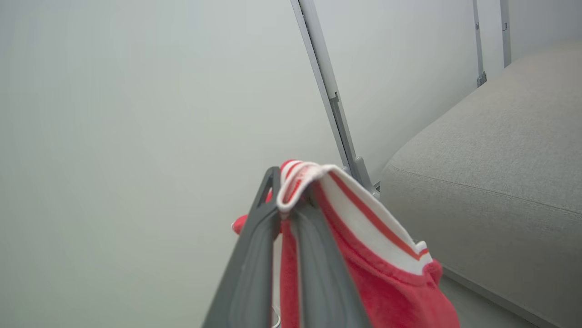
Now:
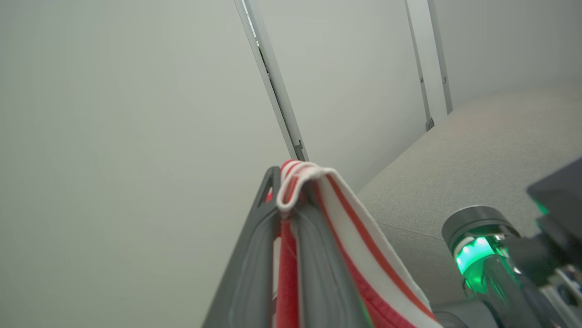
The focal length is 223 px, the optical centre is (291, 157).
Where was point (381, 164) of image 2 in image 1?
[422, 123]
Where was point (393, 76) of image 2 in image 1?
[444, 21]
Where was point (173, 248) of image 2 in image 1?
[210, 197]
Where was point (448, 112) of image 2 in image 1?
[505, 64]
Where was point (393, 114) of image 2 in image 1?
[440, 66]
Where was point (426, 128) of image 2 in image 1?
[477, 84]
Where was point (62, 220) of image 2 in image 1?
[106, 166]
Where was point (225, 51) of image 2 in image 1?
out of view
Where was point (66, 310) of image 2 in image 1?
[116, 250]
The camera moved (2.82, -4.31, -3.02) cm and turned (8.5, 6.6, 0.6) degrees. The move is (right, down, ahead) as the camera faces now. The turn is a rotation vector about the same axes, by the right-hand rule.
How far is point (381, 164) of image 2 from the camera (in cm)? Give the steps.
Same point in image 1: (422, 123)
Lens distortion: small
With the camera's turn undone = (422, 123) rotated by (-8.5, -6.6, -0.6) degrees = (388, 156)
Shift in y = 156 - 164 = -8 px, too small to triangulate
Depth by eye ≈ 114.1 cm
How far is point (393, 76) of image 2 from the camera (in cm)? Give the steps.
Same point in image 1: (444, 21)
Lens distortion: small
With the camera's turn undone = (444, 21) rotated by (-8.5, -6.6, -0.6) degrees = (399, 69)
Shift in y = 69 - 76 = -7 px, too small to triangulate
Depth by eye ≈ 116.7 cm
